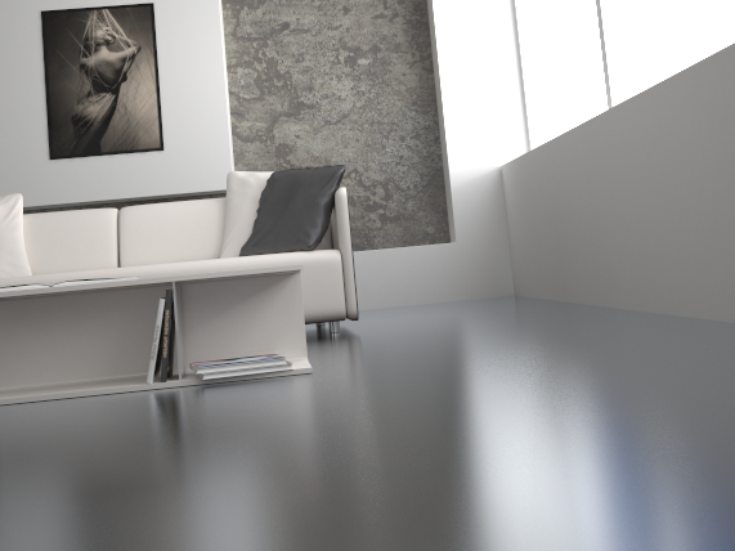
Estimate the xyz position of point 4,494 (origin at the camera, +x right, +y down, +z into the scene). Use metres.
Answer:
(-0.55, 0.33, 1.79)

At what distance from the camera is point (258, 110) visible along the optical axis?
7810 mm

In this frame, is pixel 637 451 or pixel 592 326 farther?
pixel 592 326

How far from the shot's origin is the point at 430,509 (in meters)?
1.41

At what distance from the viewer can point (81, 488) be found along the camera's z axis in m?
1.79

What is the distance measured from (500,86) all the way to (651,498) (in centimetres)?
648

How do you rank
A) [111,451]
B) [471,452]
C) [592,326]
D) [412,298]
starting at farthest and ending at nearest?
[412,298] → [592,326] → [111,451] → [471,452]

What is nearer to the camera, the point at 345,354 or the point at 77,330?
the point at 77,330

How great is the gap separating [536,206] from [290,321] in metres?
3.29

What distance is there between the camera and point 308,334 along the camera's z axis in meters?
5.37

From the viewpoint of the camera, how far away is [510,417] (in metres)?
2.09

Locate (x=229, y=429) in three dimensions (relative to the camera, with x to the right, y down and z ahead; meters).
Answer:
(-0.27, 0.30, 2.30)

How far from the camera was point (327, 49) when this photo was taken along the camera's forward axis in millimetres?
7833

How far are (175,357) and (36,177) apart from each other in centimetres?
428

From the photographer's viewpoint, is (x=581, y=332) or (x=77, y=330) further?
(x=581, y=332)

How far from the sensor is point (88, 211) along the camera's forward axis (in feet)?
18.9

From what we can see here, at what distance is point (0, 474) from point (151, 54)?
230 inches

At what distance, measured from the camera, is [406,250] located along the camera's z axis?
759 cm

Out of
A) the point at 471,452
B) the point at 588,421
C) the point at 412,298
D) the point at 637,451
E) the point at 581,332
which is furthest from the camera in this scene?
the point at 412,298

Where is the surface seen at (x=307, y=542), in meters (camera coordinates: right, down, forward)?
(-0.07, 0.29, 1.30)

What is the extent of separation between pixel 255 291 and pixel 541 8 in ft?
15.4

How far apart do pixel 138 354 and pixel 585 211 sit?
2665 mm

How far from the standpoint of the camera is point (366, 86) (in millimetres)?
7851
